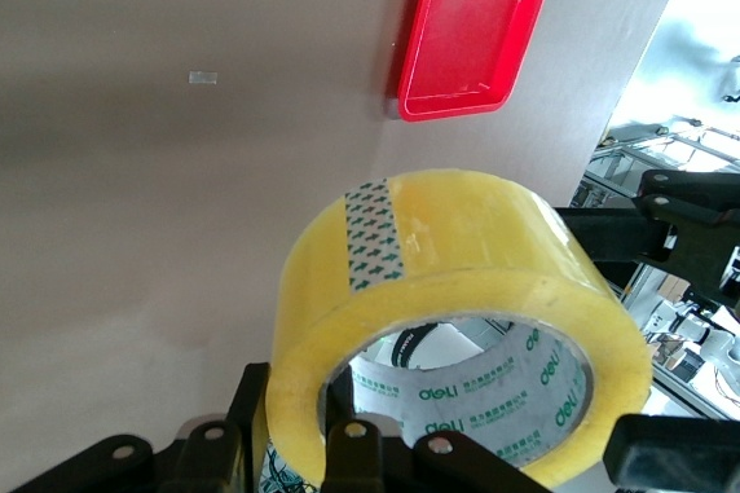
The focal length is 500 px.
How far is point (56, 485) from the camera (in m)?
0.098
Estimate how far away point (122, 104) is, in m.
0.502
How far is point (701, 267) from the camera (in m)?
0.227
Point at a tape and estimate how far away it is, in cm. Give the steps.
Position in the image: (427, 247)
Endpoints: (275, 326), (637, 330)
Apparent size = sqrt((637 - 275)^2 + (330 - 326)^2) = 362 px
Actual size ≈ 9.5 cm
Depth = focal length * actual size / apparent size = 500 * 9.5 / 362 = 13.1 cm
